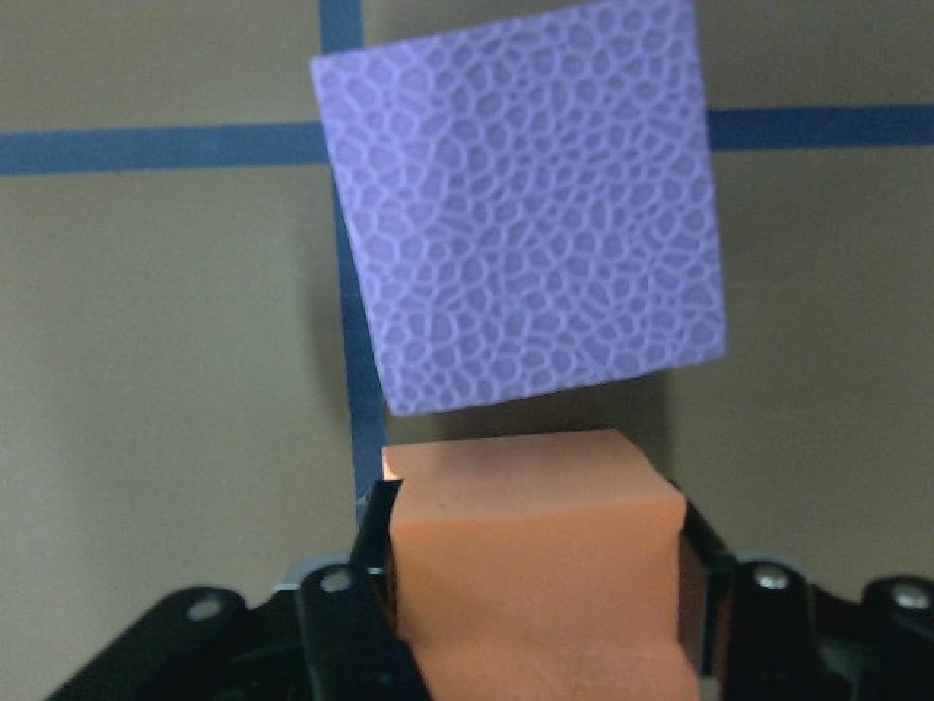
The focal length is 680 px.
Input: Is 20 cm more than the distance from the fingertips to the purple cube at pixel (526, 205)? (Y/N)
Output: Y
